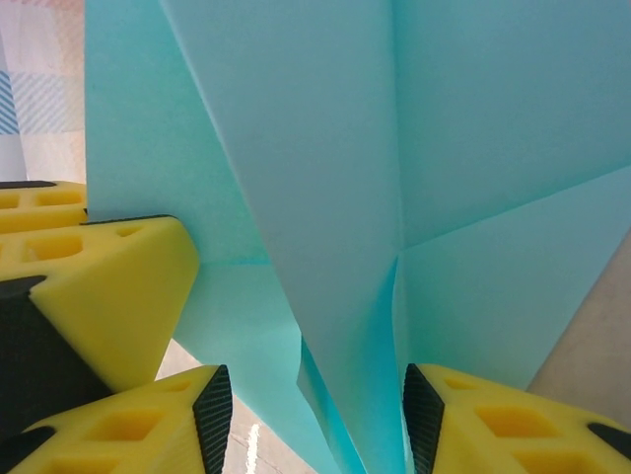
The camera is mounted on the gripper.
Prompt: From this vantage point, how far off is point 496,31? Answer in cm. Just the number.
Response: 7.5

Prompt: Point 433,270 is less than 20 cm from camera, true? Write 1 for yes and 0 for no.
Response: 1

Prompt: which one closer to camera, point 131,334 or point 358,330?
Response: point 131,334

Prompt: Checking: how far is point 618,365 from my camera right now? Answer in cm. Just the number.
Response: 7.1

